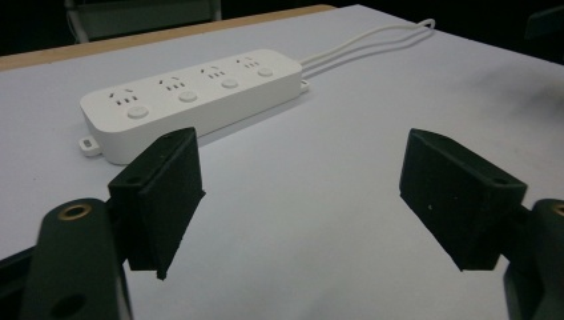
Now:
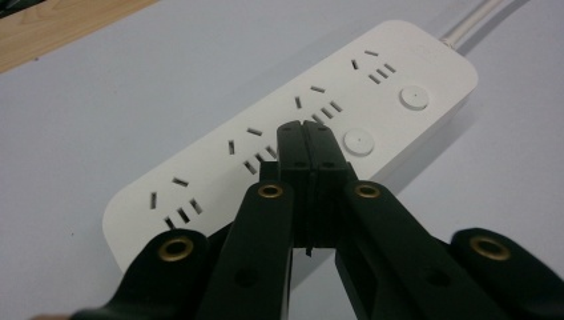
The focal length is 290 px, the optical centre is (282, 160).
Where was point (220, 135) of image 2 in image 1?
[156, 78]
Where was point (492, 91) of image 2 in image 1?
[327, 89]
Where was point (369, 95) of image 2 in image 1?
[241, 70]
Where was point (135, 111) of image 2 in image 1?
[108, 86]
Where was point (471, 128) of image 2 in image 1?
[310, 102]
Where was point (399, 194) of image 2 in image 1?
[260, 123]
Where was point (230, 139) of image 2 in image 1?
[161, 79]
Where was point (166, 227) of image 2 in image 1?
[116, 103]
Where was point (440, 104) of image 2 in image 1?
[279, 76]
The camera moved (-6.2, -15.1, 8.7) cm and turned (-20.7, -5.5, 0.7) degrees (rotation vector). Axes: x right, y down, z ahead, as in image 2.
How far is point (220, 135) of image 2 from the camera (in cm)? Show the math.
Same point in image 1: (156, 78)
Lens distortion: small
Corrected for the turn = (156, 78) rotated by (20.7, 5.5, -0.7) degrees = (166, -46)
Parallax in y = -46 − 135 = -181 px
Pixels from centre = -46 − 160 = -206 px
Depth = (focal length × move down − pixels from centre × move ahead) ÷ parallax = (290 × (-15.1) − (-206) × 8.7) ÷ (-181) = (-4379 − (-1792.2)) ÷ (-181) = -2586.8 ÷ (-181) = 14.3 cm
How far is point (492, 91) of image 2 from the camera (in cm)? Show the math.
Same point in image 1: (327, 89)
Lens distortion: small
Corrected for the turn = (327, 89) rotated by (20.7, 5.5, -0.7) degrees = (366, -43)
Parallax in y = -43 − 91 = -134 px
Pixels from centre = -43 − 160 = -203 px
Depth = (focal length × move down − pixels from centre × move ahead) ÷ parallax = (290 × (-15.1) − (-203) × 8.7) ÷ (-134) = (-4379 − (-1766.1)) ÷ (-134) = -2612.9 ÷ (-134) = 19.5 cm
